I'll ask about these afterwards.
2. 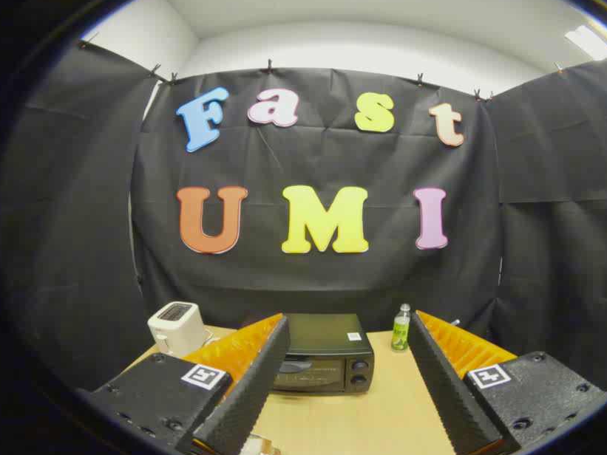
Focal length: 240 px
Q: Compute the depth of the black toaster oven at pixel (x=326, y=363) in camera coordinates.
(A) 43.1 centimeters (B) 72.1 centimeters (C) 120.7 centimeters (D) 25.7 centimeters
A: A
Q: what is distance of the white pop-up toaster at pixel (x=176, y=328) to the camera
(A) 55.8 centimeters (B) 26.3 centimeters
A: A
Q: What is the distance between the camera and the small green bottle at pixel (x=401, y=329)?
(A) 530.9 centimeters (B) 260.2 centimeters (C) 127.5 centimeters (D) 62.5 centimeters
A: D
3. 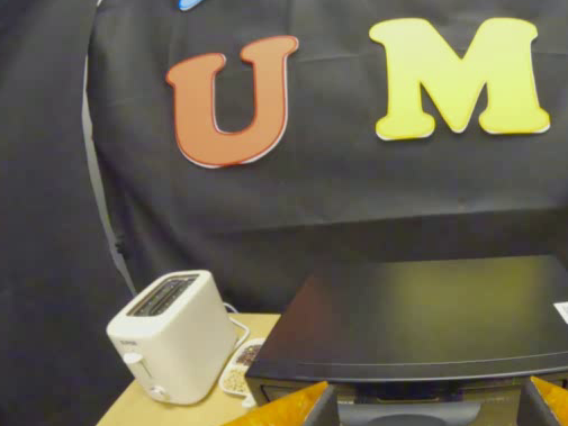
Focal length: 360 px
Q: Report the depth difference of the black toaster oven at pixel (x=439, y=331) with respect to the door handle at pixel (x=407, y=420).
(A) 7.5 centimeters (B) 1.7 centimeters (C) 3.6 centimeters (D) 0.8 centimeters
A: A
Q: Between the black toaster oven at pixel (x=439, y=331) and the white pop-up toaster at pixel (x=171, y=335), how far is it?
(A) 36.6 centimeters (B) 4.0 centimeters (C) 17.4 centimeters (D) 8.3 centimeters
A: A
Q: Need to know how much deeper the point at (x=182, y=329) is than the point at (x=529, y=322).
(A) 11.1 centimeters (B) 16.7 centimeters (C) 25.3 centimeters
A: C
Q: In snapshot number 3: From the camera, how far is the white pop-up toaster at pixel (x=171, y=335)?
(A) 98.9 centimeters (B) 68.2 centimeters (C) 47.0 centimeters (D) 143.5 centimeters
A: C
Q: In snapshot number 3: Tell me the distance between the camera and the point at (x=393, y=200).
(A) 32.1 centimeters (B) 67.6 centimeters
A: B
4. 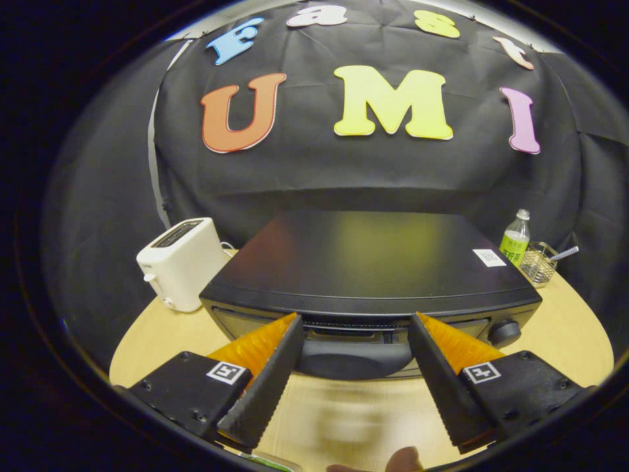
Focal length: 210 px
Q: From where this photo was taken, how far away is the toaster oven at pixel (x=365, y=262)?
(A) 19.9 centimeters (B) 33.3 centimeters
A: A
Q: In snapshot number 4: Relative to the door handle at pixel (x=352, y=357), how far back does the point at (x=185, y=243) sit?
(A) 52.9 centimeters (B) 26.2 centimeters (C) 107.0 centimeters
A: B
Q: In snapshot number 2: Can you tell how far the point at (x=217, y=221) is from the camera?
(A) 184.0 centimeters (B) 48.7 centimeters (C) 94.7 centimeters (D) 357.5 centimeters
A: C
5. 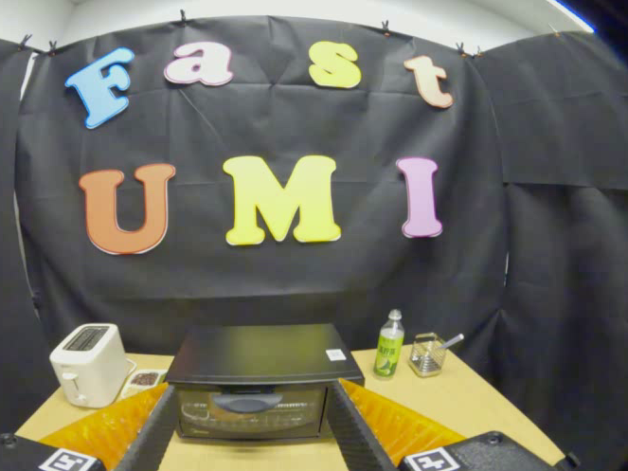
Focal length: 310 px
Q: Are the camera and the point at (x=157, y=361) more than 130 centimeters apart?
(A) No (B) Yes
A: A
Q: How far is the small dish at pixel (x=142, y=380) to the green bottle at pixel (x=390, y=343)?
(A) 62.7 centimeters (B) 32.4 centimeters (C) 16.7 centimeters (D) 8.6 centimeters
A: A
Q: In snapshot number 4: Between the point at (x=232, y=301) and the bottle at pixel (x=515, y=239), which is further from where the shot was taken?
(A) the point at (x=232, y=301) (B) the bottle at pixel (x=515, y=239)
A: B
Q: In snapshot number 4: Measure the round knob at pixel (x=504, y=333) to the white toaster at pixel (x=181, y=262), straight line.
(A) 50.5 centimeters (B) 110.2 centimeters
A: A
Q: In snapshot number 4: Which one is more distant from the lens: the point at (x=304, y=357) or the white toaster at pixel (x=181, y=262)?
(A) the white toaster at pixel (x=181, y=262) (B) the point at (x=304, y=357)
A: A
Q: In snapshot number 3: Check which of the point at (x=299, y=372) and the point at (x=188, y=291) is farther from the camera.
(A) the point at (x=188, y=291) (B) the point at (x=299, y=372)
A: A
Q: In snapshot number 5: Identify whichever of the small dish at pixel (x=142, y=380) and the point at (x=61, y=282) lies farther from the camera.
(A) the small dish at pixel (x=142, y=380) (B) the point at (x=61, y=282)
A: B
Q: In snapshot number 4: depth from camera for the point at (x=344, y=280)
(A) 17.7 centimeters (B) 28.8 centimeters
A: A
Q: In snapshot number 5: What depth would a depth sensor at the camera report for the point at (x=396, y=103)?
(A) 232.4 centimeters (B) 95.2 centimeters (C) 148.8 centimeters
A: B
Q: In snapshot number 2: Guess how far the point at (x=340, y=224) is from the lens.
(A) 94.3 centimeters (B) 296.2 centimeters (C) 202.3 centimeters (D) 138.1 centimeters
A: A
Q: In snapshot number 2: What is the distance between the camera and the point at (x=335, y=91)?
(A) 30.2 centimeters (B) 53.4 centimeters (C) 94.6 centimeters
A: C
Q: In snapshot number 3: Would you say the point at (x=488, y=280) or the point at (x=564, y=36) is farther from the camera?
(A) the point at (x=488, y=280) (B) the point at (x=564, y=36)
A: B
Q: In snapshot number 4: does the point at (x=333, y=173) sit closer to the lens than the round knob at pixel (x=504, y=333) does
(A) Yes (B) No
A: B
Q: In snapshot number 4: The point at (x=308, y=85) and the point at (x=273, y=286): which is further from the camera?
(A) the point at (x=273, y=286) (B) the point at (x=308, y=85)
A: B
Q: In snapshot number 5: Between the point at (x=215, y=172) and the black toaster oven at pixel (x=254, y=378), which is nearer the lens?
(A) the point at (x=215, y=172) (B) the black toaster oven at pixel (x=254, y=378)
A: B
